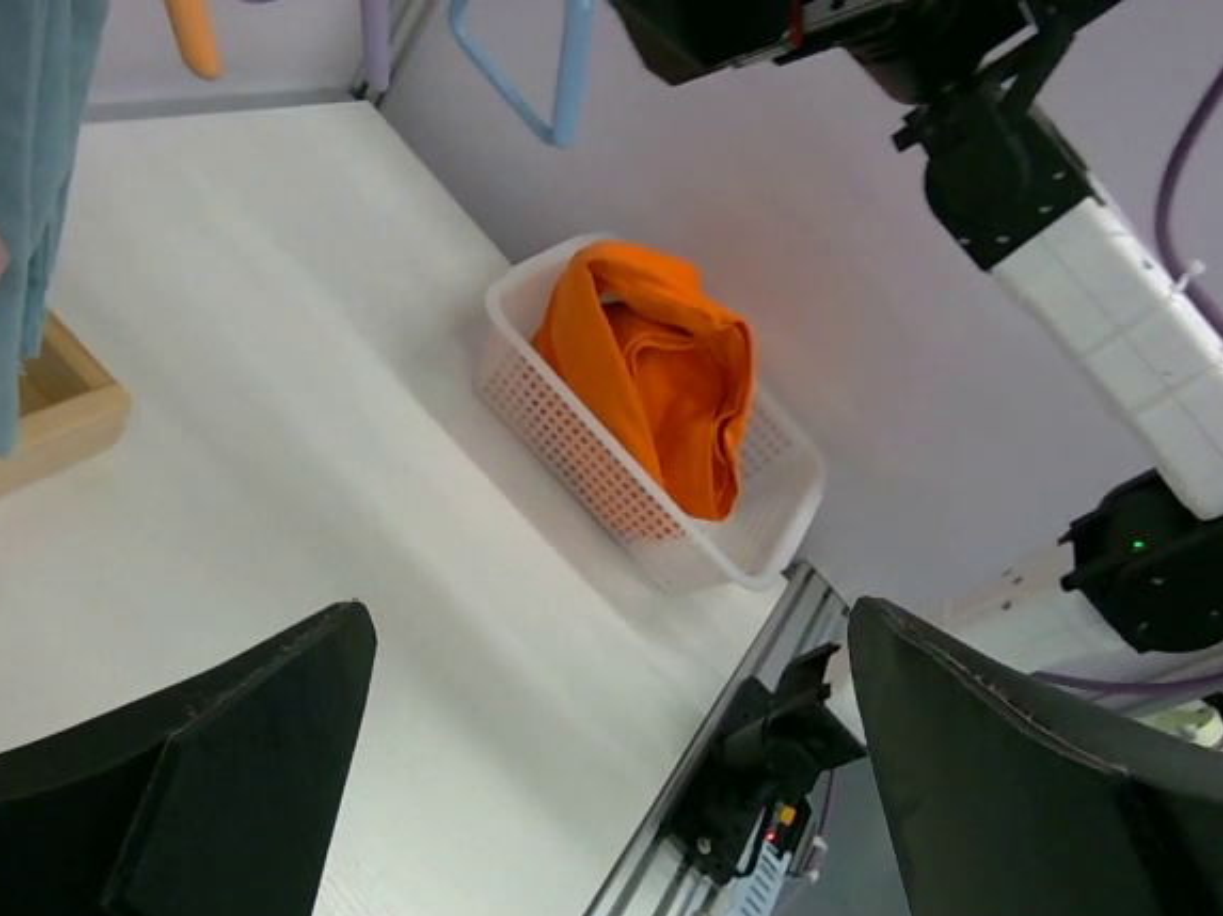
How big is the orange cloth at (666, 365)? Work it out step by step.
Actual span ≈ 20.8 cm
Endpoints: (570, 264), (739, 442)
Span in the image = √((739 − 570)² + (442 − 264)²) = 245 px
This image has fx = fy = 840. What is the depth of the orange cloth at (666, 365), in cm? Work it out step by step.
Depth = focal length × actual span / span in the image = 840 × 20.8 / 245 = 71.3 cm
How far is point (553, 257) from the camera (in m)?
0.76
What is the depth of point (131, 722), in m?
0.09
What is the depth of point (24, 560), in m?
0.47
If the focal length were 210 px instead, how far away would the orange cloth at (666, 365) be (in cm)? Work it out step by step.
Depth = focal length × actual span / span in the image = 210 × 20.8 / 245 = 17.8 cm
